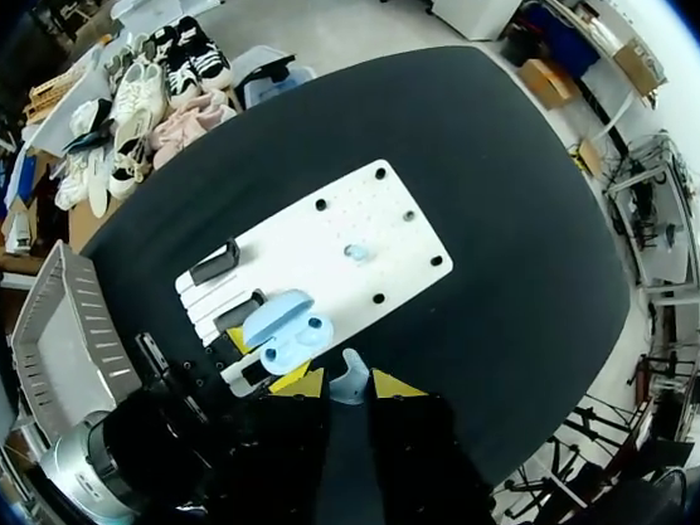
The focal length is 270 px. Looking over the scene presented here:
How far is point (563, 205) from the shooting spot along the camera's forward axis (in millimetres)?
338

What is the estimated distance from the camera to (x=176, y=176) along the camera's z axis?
0.296m

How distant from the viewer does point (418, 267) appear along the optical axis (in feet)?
0.962

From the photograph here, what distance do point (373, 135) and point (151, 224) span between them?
322mm

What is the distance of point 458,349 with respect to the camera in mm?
293

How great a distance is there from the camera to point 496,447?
27.8cm

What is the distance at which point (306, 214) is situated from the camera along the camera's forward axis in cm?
29.2

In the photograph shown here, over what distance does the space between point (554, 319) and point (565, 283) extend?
2.45 inches

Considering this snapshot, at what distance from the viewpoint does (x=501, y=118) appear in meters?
0.348

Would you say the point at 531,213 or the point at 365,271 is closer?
the point at 365,271

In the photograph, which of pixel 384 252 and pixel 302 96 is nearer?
pixel 384 252

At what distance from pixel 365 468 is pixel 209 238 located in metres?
0.348

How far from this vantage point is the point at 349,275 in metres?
0.286

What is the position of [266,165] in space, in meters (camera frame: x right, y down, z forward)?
(-0.104, -0.122, 0.305)

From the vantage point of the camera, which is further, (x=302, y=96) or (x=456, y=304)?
(x=302, y=96)

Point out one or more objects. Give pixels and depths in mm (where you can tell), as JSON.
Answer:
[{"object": "open case", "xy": [283, 327], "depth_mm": 152}, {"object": "pale blue earbud", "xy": [348, 392]}]

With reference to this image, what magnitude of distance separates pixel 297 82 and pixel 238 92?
0.275 m

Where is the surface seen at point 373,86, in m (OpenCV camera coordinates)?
(0.035, -0.266, 0.335)
